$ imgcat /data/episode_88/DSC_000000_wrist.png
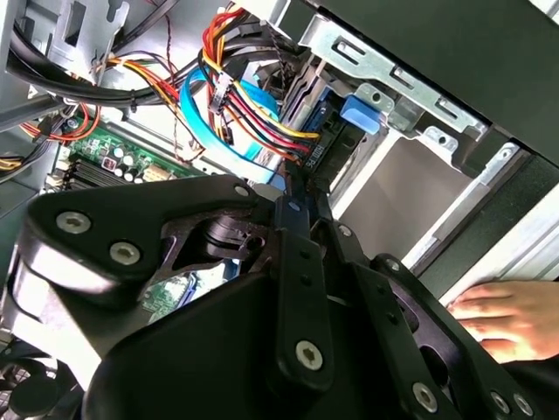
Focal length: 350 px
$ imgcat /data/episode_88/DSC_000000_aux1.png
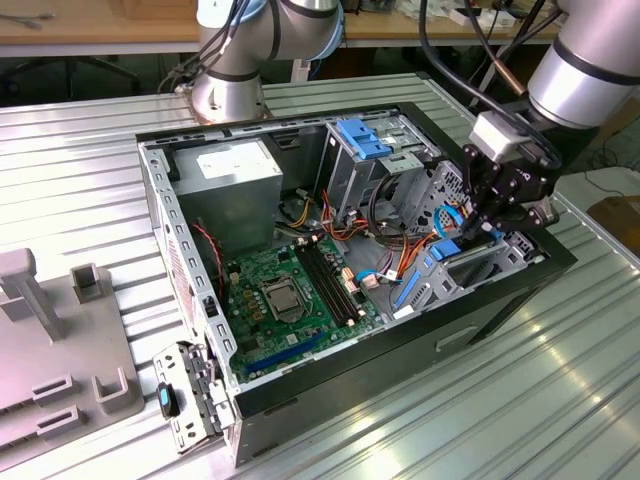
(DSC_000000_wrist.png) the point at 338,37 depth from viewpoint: 12.3 centimeters.
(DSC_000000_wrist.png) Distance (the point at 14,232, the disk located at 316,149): 32.5 centimeters.
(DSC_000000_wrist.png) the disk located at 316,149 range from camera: 15.5 centimeters.
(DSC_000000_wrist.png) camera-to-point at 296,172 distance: 15.2 centimeters.
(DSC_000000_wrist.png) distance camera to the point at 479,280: 39.3 centimeters.
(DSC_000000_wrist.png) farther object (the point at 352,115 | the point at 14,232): The point at 14,232.
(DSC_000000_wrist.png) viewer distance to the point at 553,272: 39.1 centimeters.
